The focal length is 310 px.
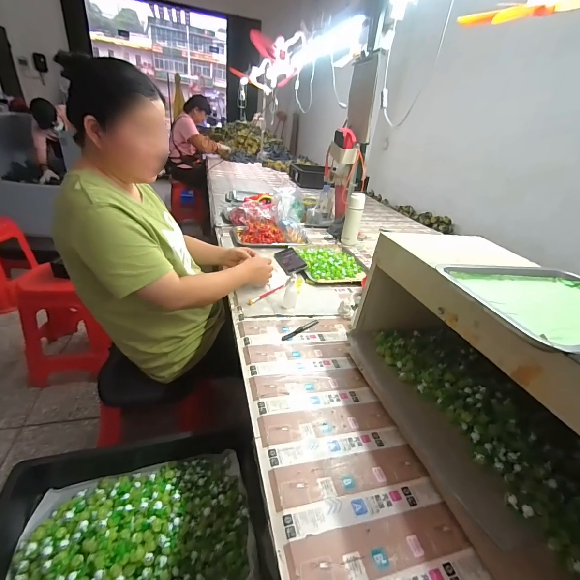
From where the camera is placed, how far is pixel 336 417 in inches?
22.31

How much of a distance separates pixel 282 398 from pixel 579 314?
1.609 ft

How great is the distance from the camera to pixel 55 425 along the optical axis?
1244mm

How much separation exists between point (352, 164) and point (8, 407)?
1728mm

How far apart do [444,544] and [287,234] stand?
3.374 ft

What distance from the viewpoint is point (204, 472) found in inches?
26.12

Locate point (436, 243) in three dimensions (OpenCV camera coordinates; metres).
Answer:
(0.355, -0.113, 0.745)

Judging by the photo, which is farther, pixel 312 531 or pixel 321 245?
pixel 321 245

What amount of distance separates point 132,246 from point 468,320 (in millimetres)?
680

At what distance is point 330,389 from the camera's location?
624mm

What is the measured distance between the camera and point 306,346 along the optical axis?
2.400 feet

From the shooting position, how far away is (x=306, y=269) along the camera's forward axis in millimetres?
1051

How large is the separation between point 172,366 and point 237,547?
1.543 feet

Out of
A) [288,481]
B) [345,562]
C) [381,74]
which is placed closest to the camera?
[345,562]

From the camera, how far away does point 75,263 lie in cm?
69.5

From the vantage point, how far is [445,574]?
0.385 metres

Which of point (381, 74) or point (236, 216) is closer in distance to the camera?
point (381, 74)

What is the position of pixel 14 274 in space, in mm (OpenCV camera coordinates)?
(-1815, -103, 2030)

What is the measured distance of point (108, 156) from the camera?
0.687m

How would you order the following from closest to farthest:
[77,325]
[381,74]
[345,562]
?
[345,562] → [381,74] → [77,325]

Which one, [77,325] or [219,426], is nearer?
[219,426]

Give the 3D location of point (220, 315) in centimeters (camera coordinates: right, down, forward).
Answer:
(-21.7, 8.0, 96.7)

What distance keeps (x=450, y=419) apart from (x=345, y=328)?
12.58 inches
